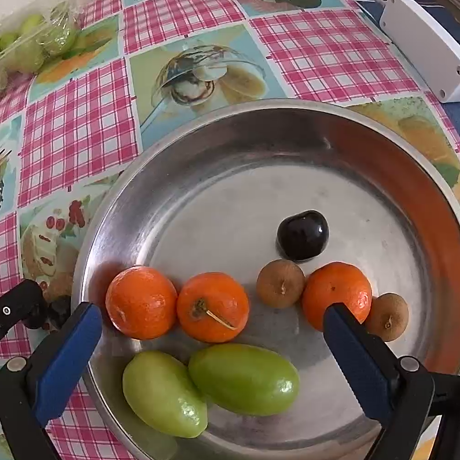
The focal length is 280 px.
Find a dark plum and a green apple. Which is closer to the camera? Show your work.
Dark plum: at (302, 233), depth ≈ 13.8 cm
Green apple: at (6, 41), depth ≈ 25.9 cm
Comparison: 13.8 < 25.9
Closer: dark plum
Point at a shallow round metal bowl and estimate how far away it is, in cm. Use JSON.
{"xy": [202, 202], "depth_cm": 17.6}
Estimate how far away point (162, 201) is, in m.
0.171
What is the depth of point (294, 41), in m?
0.205
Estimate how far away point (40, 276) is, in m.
0.186
